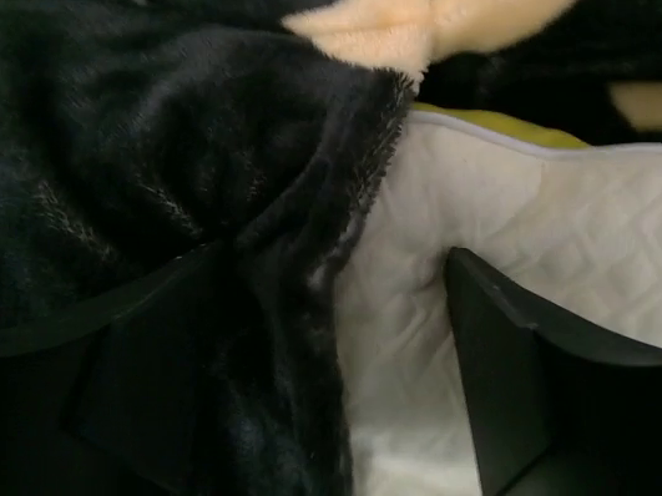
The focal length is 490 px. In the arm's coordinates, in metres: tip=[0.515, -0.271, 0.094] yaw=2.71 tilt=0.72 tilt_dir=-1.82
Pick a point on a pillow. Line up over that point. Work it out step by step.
Pillow: pixel (606, 236)
Spot straight below the gripper: (336, 256)
Offset right in the image ≈ 0.077 m
Offset up in the image ≈ 0.009 m
Image right, in the arm's axes = (cos(yaw), sin(yaw)) = (cos(2.71), sin(2.71)) = (-0.908, 0.418)
Image up, in the arm's axes = (-sin(yaw), cos(yaw)) = (-0.418, -0.908)
Move = offset right · image right + offset up · image up = 0.077 · (-0.908, 0.418) + 0.009 · (-0.418, -0.908) = (-0.074, 0.024) m
Goal = tip + move = (0.515, -0.271) + (-0.074, 0.024) = (0.441, -0.247) m
Length of the move = √((-0.074)² + 0.024²) = 0.078 m
Already lined up (within 0.02 m)? 0.078 ≥ 0.02, so no
